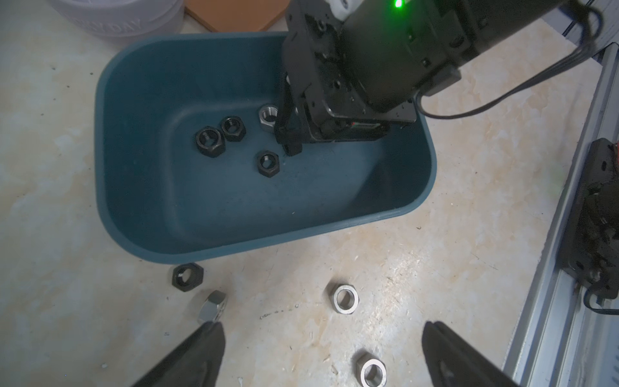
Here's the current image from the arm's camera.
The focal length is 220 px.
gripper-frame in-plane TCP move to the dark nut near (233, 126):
left by 8.5 cm / up by 5.3 cm
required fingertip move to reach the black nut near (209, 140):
left by 10.5 cm / up by 4.4 cm / forward by 15.3 cm
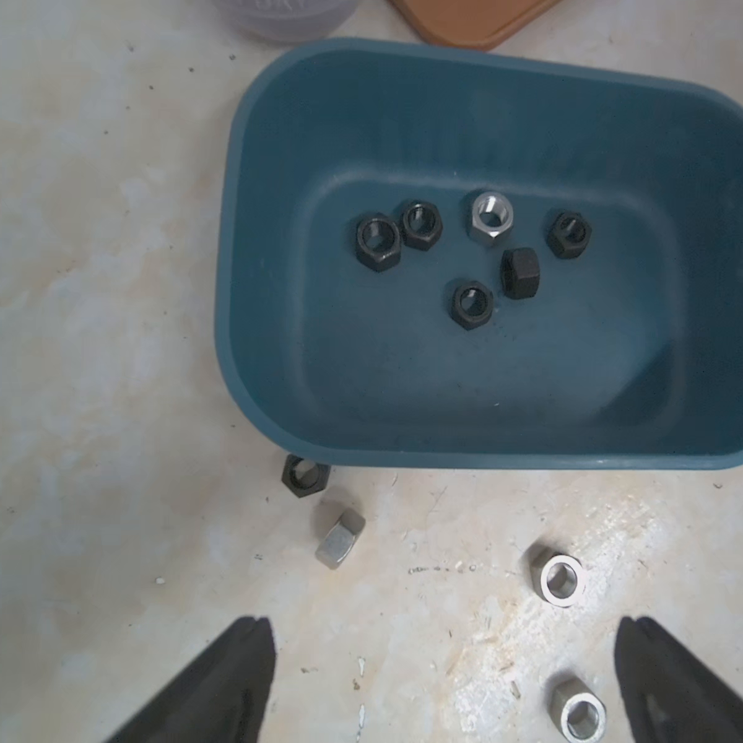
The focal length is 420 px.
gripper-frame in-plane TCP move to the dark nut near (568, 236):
right by 7.8 cm / up by 5.5 cm
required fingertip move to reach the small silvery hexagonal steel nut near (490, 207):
right by 3.3 cm / up by 6.8 cm / forward by 18.7 cm
